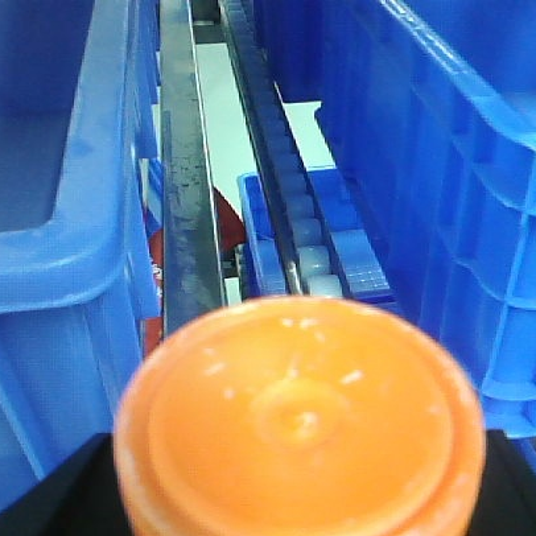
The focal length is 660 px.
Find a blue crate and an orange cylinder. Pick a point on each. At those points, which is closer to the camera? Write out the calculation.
Blue crate: pixel (17, 284), depth ~ 17.2 cm
Orange cylinder: pixel (301, 449), depth ~ 8.2 cm
Depths: 8.2 < 17.2
Answer: orange cylinder
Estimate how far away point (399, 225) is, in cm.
41.9
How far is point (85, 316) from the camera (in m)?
0.19
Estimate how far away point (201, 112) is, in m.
0.60
